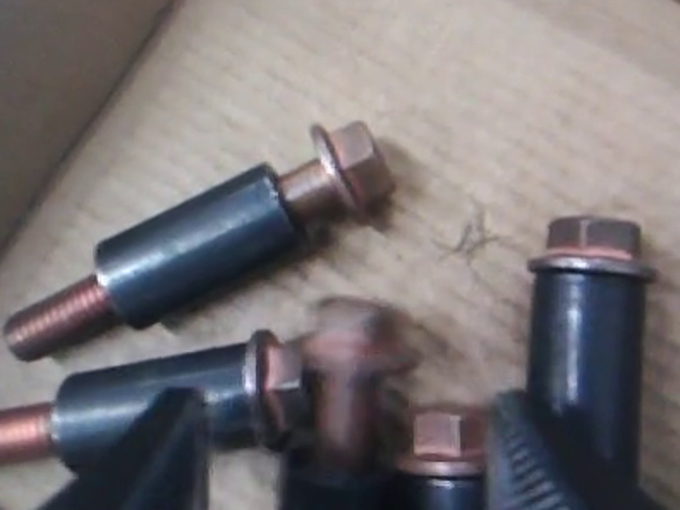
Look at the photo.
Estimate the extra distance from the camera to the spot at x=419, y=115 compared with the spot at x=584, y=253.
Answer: Around 2.5 cm
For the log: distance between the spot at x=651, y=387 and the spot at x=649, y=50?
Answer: Around 6.0 cm
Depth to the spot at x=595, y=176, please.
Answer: Around 14.9 cm
